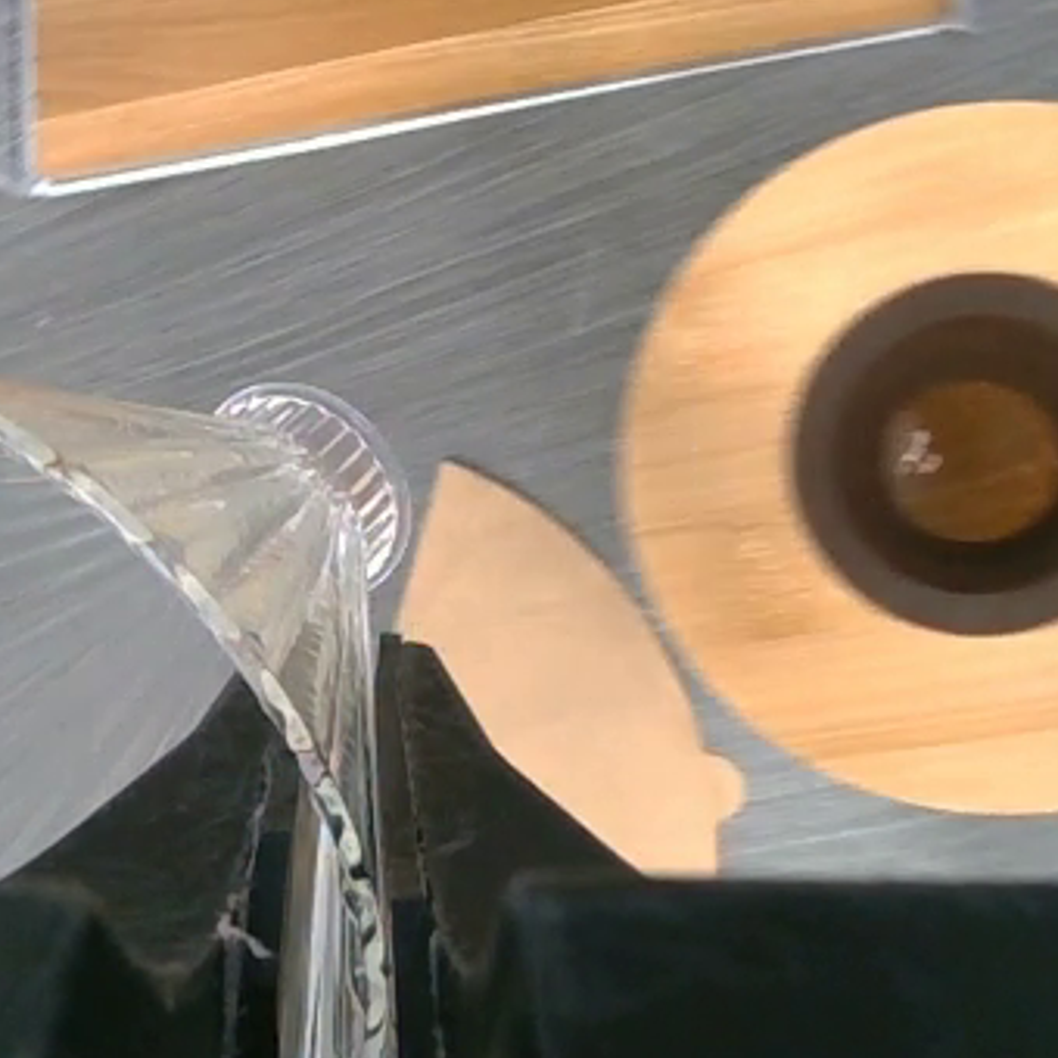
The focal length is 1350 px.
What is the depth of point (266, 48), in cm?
42.4
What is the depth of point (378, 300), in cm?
42.2
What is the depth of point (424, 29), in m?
0.404
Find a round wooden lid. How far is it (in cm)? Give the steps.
Pixel: (1040, 717)
Edges: (1012, 104), (1012, 813)
Apparent size = 813 - 104 = 709 px
True size ~ 11.8 cm
Distance = focal length * true size / apparent size = 1350 * 11.8 / 709 = 22.5 cm
